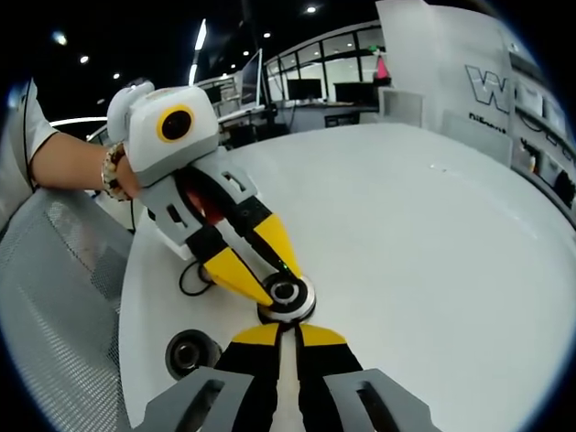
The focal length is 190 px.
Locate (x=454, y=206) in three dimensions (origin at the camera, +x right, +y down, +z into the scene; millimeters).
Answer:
(248, -20, 209)

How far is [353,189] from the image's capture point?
0.268 m

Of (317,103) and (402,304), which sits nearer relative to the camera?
(402,304)

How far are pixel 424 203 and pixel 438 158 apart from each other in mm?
289

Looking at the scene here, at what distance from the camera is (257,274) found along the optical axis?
16.4 cm

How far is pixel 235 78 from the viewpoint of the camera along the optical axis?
166.89 inches

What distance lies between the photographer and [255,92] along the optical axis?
0.609 metres

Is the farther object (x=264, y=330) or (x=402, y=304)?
(x=402, y=304)

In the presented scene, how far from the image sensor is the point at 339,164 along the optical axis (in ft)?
1.173

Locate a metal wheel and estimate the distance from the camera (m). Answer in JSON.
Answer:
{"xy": [284, 294], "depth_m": 0.123}

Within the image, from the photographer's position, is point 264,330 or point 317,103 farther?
point 317,103

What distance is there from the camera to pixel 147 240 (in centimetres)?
23.0

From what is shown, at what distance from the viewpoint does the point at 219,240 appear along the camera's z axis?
120mm

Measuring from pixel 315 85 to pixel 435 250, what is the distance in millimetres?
2864

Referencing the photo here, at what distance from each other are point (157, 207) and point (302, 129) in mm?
2357

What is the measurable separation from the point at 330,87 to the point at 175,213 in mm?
4329

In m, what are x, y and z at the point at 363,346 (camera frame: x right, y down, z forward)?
(0.050, 0.085, 0.100)

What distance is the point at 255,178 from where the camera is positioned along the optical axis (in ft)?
1.119
